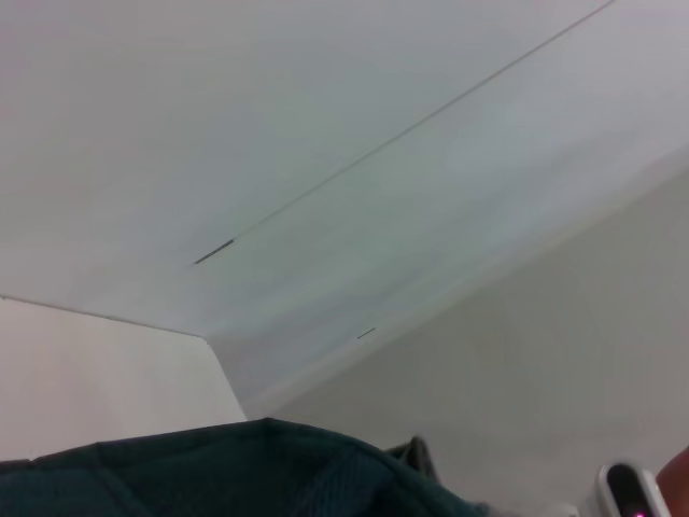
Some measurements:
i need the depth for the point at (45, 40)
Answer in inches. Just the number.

12.4

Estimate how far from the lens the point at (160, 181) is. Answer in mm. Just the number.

467

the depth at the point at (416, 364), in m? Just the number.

1.577

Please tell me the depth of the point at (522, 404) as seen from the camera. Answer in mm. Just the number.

1525

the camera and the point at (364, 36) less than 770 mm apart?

Yes

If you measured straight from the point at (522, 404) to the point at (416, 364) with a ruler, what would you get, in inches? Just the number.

10.2

